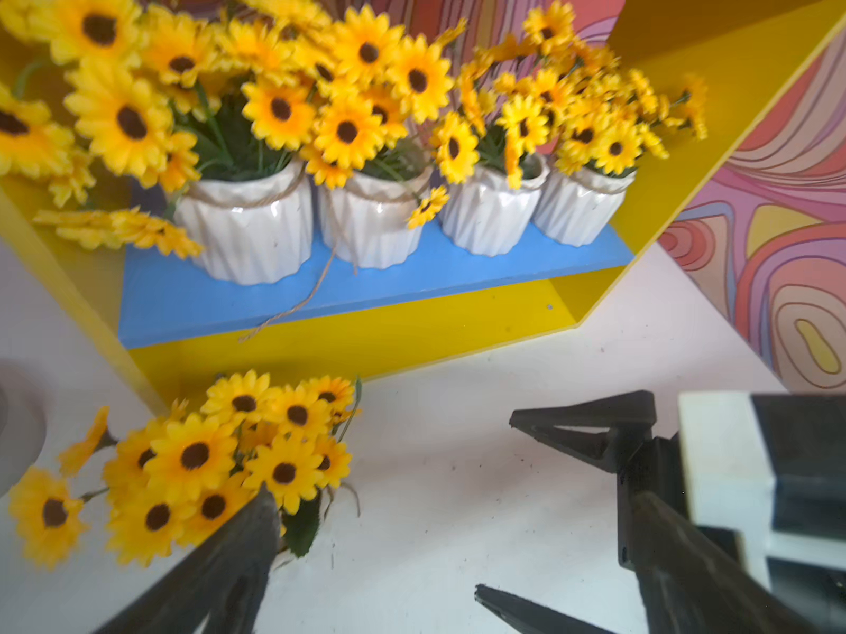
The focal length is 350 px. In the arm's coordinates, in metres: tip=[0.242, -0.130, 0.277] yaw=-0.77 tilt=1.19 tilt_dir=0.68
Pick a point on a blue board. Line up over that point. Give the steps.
Blue board: at (434, 274)
Where the gripper would land: (359, 594)
Error right in the image ≈ 0.021 m
Error up in the image ≈ 0.211 m
Image right, in the arm's axes = (cos(yaw), sin(yaw)) = (cos(-0.77), sin(-0.77)) = (0.718, -0.696)
Image up, in the arm's axes = (-sin(yaw), cos(yaw)) = (0.696, 0.718)
Move = error right × image right + error up × image up = 0.021 × (0.718, -0.696) + 0.211 × (0.696, 0.718) = (0.162, 0.137) m
Target = tip + move = (0.242, -0.130) + (0.162, 0.137) = (0.404, 0.007) m
Distance to move = √(0.162² + 0.137²) = 0.212 m
Lined up before moving (within 0.02 m)? 0.212 ≥ 0.02, so no
